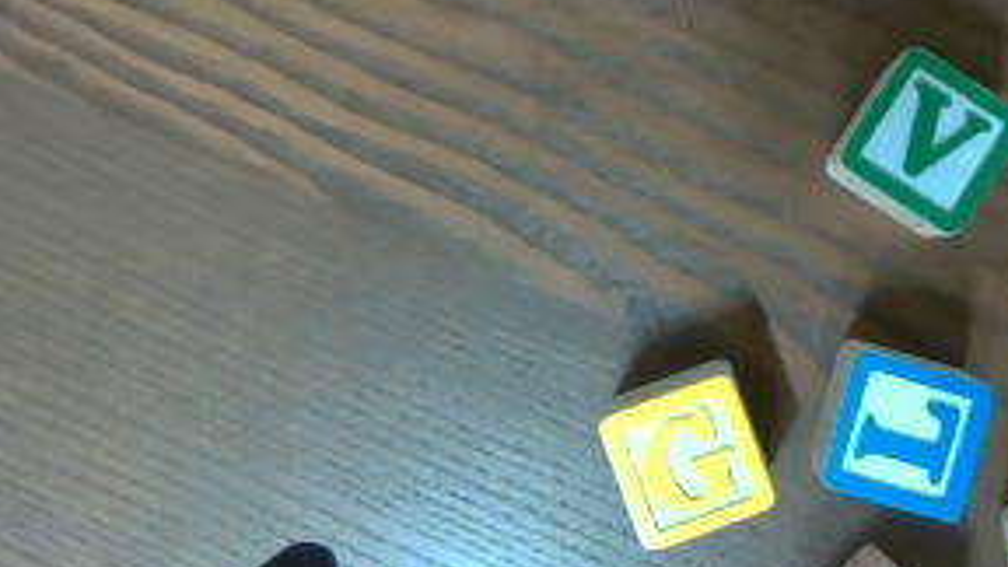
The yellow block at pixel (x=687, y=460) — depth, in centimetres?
I'd say 23.9 centimetres.
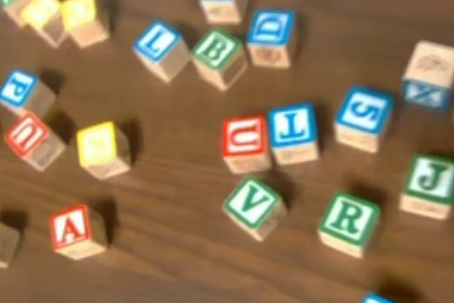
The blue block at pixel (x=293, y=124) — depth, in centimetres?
I'd say 38.0 centimetres.
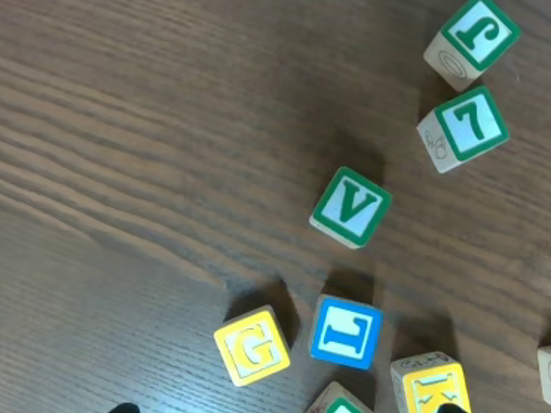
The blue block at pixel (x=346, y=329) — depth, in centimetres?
I'd say 23.7 centimetres.
